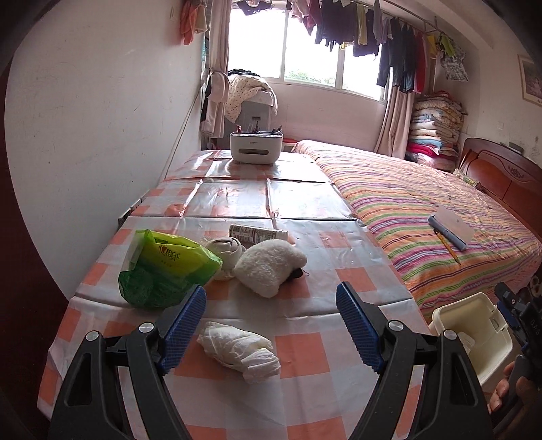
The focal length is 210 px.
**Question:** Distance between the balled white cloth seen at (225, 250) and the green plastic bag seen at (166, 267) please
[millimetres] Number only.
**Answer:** 90

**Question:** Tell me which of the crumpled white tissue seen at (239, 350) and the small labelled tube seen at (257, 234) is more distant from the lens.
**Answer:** small labelled tube

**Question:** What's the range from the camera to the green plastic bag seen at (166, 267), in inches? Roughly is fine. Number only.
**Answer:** 9

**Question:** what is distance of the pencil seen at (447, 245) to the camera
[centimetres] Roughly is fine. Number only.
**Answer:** 39

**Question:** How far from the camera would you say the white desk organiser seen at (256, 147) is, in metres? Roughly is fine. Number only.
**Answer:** 0.73

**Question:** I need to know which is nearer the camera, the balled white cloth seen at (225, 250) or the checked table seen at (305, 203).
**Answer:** balled white cloth

